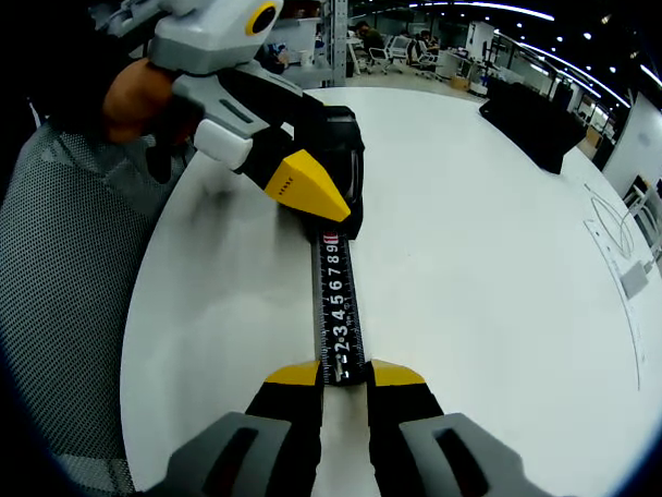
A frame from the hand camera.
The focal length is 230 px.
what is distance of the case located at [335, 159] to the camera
About 0.130 m.

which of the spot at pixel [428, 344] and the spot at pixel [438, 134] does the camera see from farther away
The spot at pixel [438, 134].

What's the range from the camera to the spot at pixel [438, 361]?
About 0.121 m.

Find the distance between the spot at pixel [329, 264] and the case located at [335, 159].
About 0.065 m.

